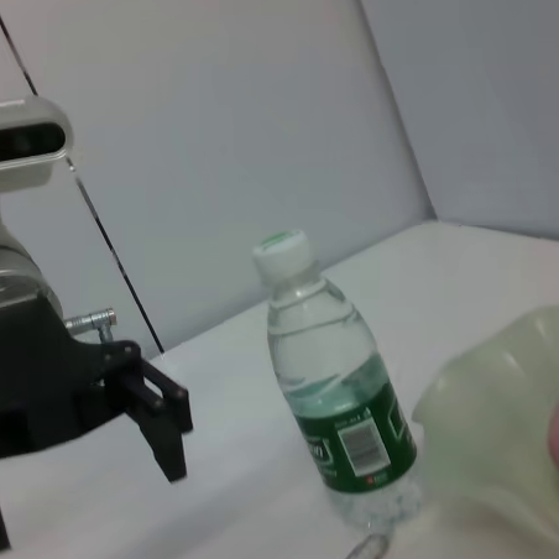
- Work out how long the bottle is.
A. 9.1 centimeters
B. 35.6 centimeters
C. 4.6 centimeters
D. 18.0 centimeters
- D. 18.0 centimeters
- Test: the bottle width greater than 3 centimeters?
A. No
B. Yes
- B. Yes
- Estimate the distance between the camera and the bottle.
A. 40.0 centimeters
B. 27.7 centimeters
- A. 40.0 centimeters
